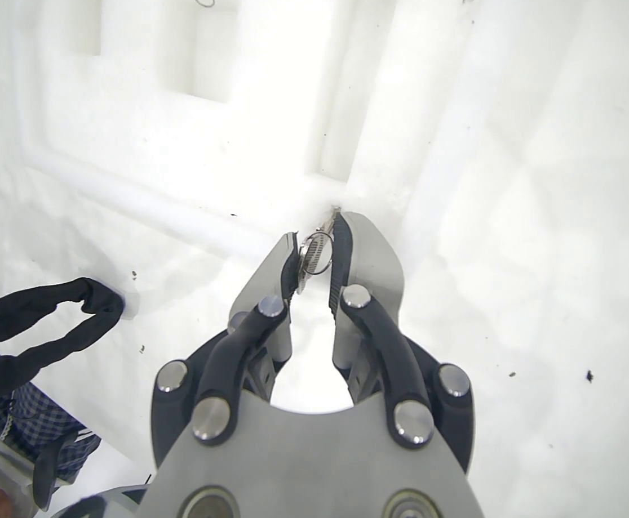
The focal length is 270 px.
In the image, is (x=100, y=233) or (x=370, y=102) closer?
(x=370, y=102)

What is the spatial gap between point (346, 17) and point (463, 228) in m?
0.13

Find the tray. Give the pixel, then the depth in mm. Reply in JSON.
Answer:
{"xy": [111, 172], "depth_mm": 222}

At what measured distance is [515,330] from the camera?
15.8 centimetres

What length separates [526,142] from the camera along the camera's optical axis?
124mm

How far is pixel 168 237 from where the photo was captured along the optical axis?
225 mm

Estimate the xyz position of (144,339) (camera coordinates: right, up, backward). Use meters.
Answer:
(-0.172, -0.081, -0.277)

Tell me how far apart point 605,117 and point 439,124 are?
8.1 centimetres

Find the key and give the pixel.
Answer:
(314,249)

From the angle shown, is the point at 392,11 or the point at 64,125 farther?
the point at 64,125

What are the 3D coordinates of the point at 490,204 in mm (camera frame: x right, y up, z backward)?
(96, 30, -140)

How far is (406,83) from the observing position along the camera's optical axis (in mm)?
129

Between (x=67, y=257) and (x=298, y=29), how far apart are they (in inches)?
12.64

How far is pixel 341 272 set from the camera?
104 millimetres

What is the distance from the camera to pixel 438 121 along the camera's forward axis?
131 mm

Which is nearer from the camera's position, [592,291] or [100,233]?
[592,291]

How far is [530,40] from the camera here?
10.8 centimetres

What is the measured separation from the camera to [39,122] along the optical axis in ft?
0.77

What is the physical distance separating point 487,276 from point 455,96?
102 mm
